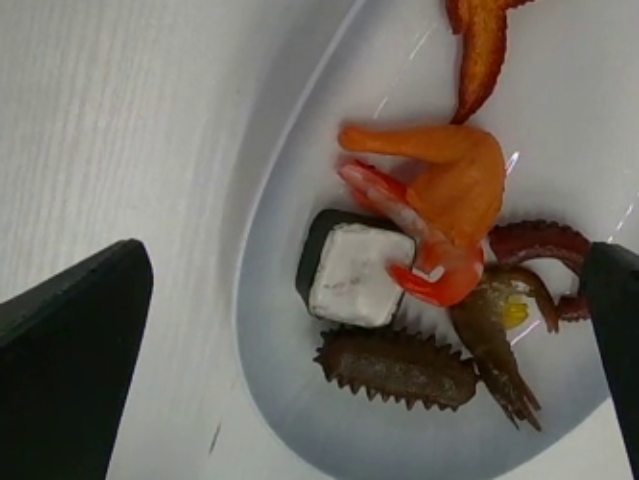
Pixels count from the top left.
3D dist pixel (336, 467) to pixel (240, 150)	140 mm.
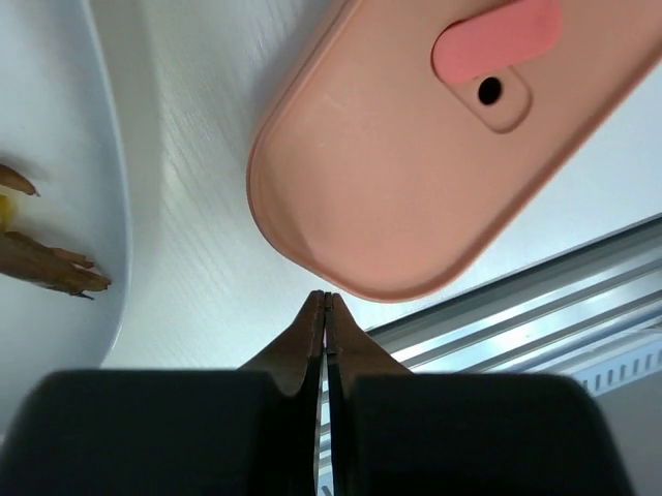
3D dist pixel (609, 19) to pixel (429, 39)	69 mm.
